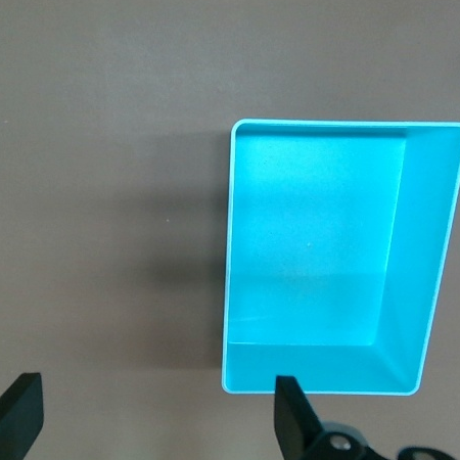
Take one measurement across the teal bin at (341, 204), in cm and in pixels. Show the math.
Real size ≈ 25.2 cm
Edges: (227, 253), (444, 261)
Apparent size = √((444 - 227)² + (261 - 253)²) = 217 px
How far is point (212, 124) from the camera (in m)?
0.49
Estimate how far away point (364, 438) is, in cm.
61.9
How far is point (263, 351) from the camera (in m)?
0.56
